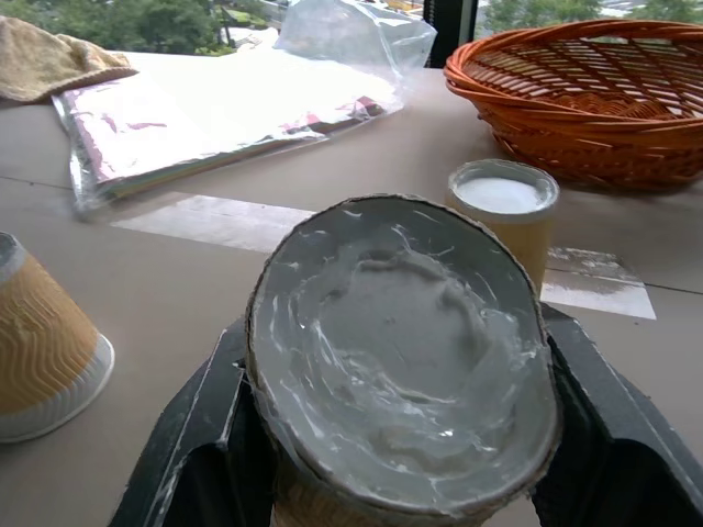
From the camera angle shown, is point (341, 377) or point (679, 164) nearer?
point (341, 377)

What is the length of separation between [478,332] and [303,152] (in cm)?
36.8

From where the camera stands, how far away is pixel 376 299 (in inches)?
2.87

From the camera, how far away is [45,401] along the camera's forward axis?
0.653 feet

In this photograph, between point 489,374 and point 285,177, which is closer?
point 489,374

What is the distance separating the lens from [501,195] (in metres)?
0.20

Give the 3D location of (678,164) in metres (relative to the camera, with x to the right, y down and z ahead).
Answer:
(0.242, -0.072, 0.311)

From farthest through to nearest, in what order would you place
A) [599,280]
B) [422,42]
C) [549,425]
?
[422,42] → [599,280] → [549,425]

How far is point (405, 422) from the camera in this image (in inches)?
2.48

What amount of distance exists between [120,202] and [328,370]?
0.36m

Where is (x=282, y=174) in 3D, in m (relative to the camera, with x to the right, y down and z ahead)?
(-0.055, -0.079, 0.381)

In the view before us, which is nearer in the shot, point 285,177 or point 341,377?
point 341,377

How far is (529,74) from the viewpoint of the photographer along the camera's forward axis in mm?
459

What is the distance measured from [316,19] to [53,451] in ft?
1.78

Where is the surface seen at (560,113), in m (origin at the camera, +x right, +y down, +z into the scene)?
(0.145, -0.101, 0.290)

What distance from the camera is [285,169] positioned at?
15.21 inches

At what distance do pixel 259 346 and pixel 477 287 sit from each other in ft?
0.12

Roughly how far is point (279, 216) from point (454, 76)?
7.50 inches

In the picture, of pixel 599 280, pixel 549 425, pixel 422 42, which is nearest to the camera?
pixel 549 425

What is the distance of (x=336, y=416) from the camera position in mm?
62

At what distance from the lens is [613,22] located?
429 mm

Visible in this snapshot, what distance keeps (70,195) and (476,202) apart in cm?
34.9

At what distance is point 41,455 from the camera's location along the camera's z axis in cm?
19.4
